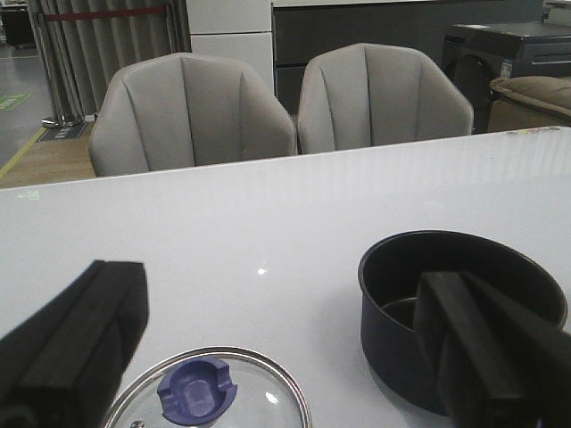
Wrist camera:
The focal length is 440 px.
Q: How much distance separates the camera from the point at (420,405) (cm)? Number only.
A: 37.2
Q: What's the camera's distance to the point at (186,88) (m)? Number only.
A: 1.115
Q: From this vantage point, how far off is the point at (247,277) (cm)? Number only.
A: 55.2
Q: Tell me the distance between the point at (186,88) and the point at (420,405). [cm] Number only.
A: 94.1
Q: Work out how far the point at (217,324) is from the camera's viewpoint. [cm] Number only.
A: 48.1
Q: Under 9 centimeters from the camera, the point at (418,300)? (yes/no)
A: No
